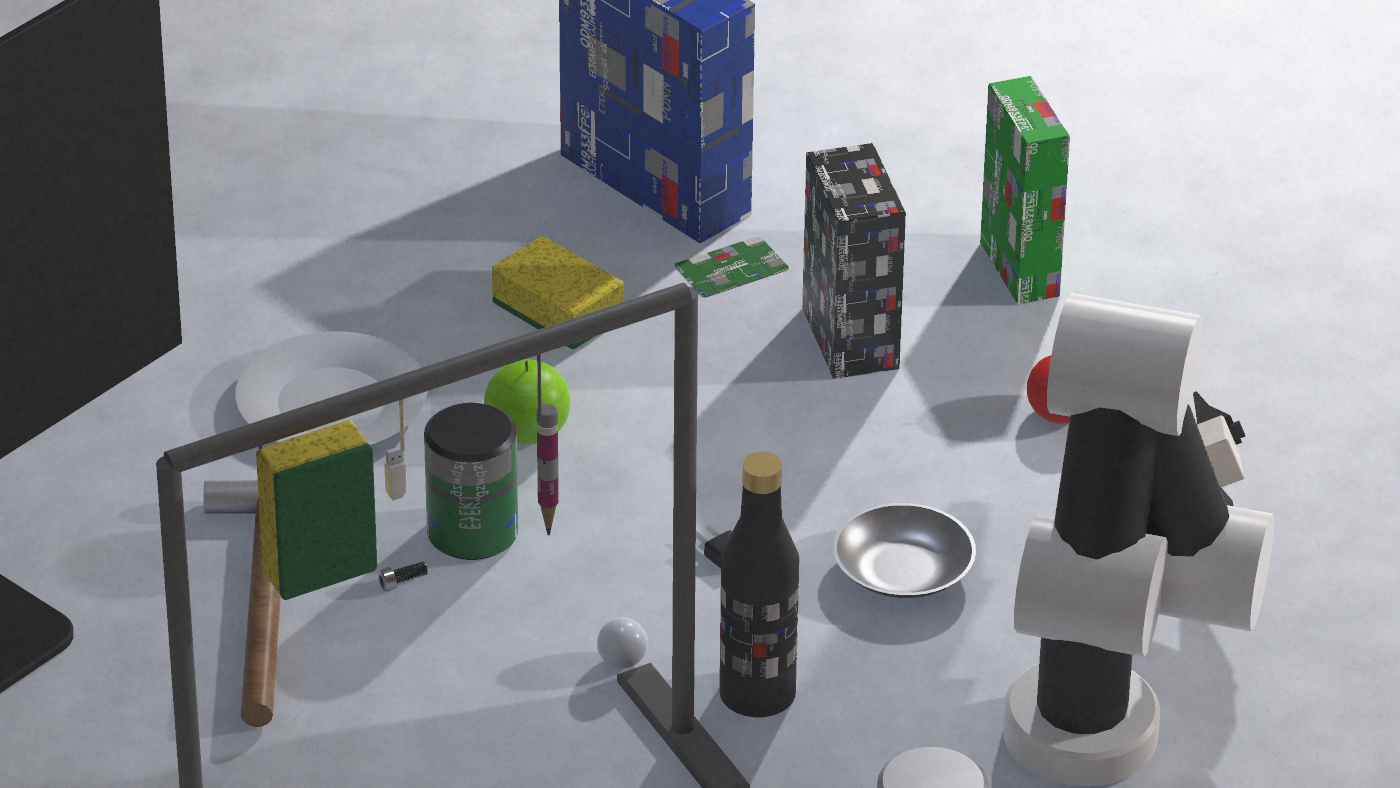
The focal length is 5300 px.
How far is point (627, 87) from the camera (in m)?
4.589
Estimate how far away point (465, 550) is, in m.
4.267
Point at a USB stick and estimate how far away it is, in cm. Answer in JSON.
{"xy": [395, 473], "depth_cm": 379.5}
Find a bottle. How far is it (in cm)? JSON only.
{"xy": [759, 598], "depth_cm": 405.6}
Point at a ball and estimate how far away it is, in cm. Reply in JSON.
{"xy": [622, 643], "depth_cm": 415.0}
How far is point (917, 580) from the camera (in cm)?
425.6
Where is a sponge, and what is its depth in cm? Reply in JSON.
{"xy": [317, 509], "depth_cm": 373.2}
